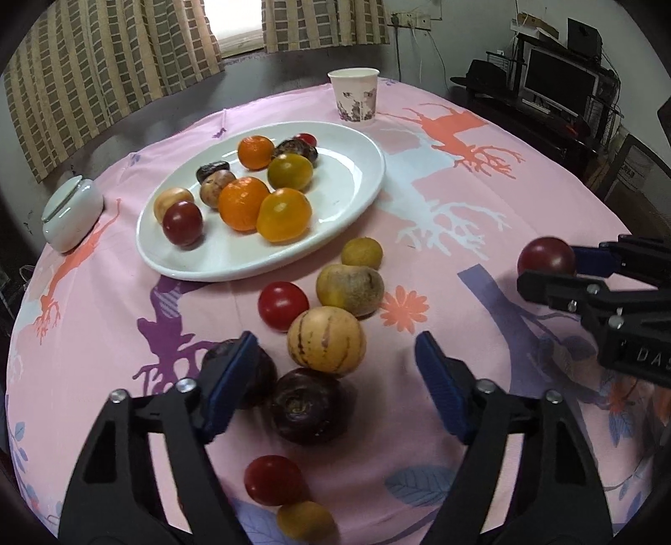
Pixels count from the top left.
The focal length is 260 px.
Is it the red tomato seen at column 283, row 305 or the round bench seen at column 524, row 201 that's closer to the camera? Should be the red tomato.
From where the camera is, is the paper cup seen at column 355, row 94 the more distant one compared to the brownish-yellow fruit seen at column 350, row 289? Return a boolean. True
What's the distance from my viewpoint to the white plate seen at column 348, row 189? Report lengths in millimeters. The white plate seen at column 348, row 189 sits about 231mm away.
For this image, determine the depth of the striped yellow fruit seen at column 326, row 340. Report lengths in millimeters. Approximately 115mm.
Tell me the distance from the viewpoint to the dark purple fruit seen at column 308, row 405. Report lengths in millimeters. 112mm, roughly.
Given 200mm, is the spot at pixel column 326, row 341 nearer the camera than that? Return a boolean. True
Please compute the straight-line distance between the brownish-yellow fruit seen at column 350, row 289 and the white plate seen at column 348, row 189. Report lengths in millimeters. ~125mm
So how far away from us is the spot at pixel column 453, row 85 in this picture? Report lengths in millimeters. The spot at pixel column 453, row 85 sits about 1000mm away.
